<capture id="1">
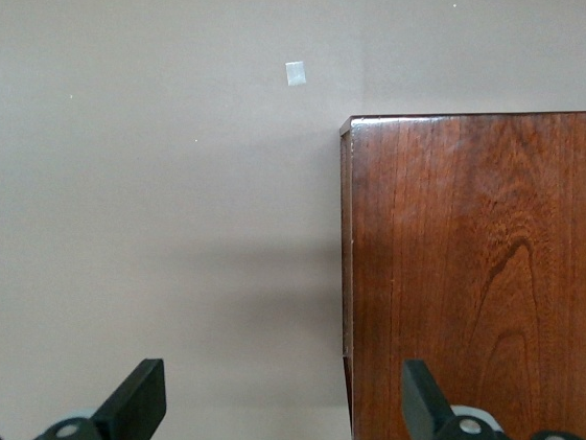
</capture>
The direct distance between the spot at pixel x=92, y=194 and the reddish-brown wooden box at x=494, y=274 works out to 0.531 meters.
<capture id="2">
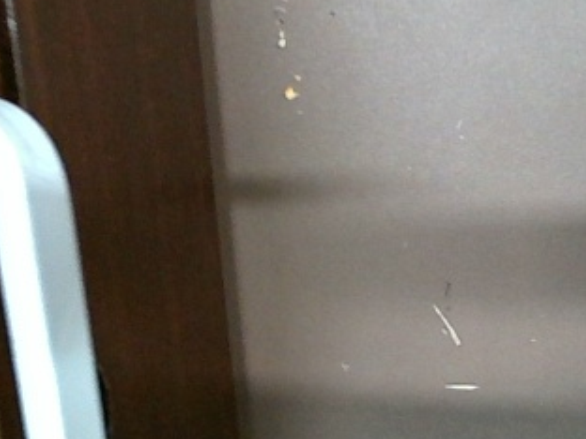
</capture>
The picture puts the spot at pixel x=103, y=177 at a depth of 0.199 meters.
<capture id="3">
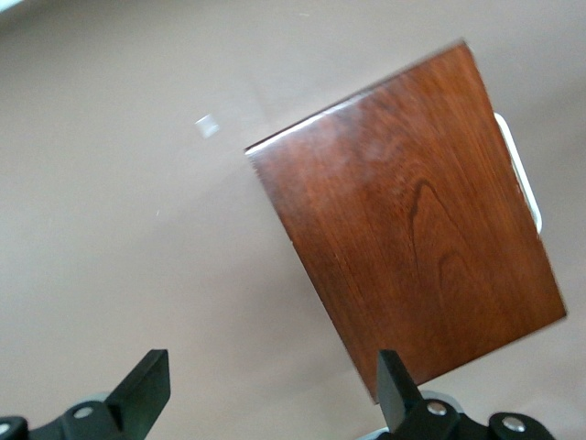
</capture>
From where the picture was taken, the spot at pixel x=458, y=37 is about 0.553 meters away.
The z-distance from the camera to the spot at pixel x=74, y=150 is 0.571 meters.
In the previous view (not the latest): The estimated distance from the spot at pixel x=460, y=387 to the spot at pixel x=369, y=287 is 0.049 meters.
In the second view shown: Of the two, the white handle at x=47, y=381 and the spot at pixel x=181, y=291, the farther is the spot at pixel x=181, y=291.
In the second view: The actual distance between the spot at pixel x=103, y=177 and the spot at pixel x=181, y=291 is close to 0.059 meters.
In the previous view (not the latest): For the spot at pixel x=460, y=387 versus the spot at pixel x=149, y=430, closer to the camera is the spot at pixel x=149, y=430.
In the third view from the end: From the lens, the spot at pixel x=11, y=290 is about 0.621 meters away.
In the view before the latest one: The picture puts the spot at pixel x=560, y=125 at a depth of 0.235 meters.
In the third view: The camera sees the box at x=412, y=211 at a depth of 0.390 meters.
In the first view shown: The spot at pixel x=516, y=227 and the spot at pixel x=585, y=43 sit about 0.344 meters from each other.
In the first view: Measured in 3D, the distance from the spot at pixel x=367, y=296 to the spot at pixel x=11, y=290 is 0.549 meters.
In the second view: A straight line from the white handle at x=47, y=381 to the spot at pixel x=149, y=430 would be 0.101 meters long.
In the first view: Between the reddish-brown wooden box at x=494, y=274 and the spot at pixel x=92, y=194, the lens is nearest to the reddish-brown wooden box at x=494, y=274.
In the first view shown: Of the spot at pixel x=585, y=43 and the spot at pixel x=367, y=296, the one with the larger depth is the spot at pixel x=585, y=43.
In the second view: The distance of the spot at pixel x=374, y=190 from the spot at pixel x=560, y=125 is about 0.066 meters.
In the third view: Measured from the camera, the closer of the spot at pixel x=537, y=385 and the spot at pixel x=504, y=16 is the spot at pixel x=504, y=16.
